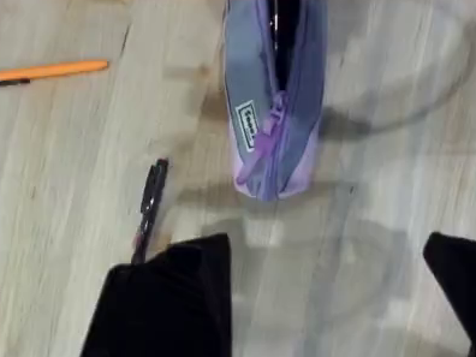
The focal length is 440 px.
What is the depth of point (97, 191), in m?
0.43
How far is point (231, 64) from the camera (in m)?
0.37
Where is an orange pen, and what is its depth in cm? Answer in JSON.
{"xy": [11, 77], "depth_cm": 43.2}
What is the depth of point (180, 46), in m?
0.42
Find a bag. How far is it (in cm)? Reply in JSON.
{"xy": [273, 67], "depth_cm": 32.0}
